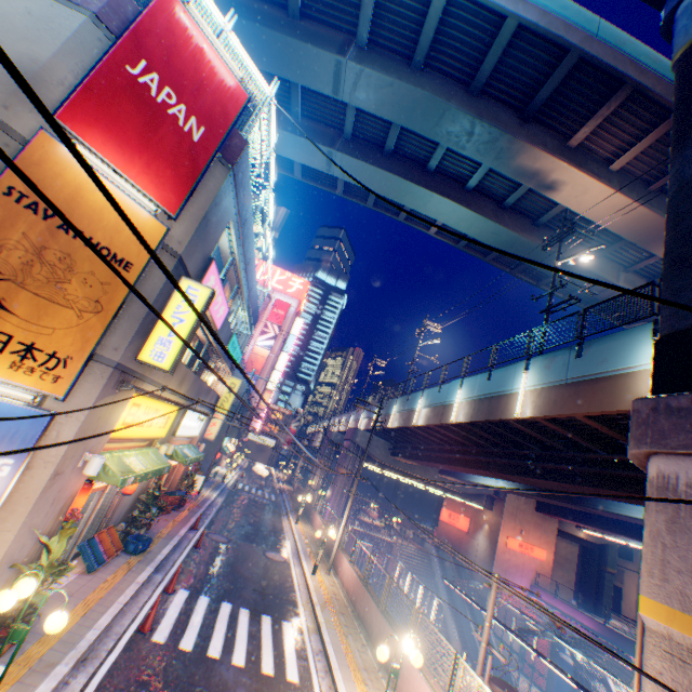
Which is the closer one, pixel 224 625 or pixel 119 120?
pixel 119 120

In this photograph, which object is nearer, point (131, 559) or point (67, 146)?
point (67, 146)

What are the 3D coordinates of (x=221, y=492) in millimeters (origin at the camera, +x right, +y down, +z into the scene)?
(-10727, 12584, 29719)

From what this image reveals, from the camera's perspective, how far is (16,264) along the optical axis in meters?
6.21

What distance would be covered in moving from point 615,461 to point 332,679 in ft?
39.2

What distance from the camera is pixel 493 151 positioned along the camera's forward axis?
1855 centimetres

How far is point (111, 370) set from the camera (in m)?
7.78

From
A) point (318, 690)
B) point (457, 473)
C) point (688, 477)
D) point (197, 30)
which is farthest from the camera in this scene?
point (457, 473)

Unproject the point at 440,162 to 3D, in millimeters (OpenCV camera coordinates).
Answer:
(6037, -11695, 22078)

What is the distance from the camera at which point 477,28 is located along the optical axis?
15523 mm

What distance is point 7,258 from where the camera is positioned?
20.0 ft

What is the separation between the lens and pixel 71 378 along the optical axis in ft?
23.1

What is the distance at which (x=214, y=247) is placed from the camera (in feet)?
35.4

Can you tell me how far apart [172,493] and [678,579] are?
20.7 m

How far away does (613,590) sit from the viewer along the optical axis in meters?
48.8

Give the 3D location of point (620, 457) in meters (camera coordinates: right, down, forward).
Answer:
(9.70, 3.96, 12.25)

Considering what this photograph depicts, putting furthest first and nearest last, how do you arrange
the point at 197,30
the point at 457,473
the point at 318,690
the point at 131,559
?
the point at 457,473 > the point at 131,559 > the point at 318,690 > the point at 197,30

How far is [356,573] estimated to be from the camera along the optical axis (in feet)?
53.0

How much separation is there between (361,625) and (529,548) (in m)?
29.7

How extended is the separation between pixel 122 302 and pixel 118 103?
4.12 meters

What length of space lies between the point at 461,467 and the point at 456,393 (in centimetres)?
679

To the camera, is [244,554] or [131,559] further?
[244,554]

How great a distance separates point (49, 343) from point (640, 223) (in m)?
26.5
